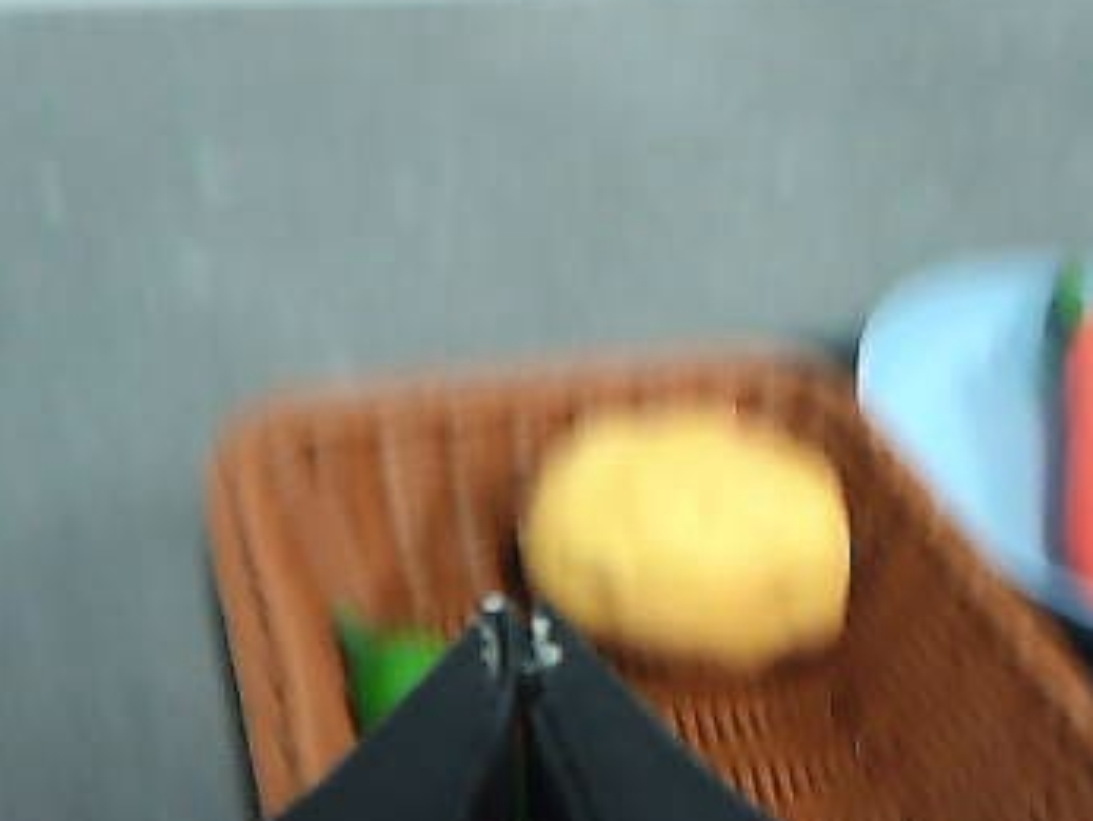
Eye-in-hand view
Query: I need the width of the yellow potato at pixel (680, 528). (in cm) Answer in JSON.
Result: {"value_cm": 8.7}
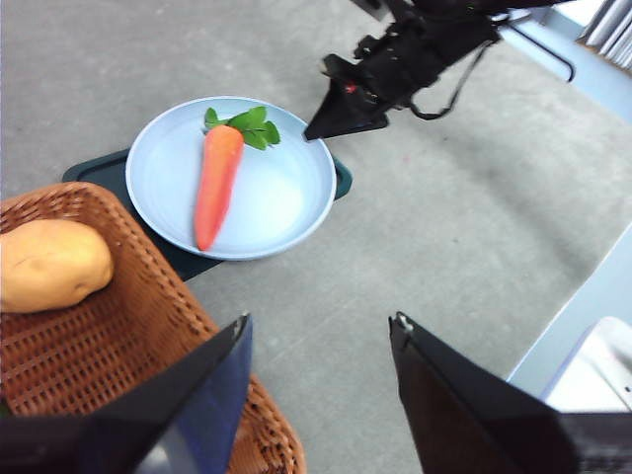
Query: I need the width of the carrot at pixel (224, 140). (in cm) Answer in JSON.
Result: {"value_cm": 3.2}
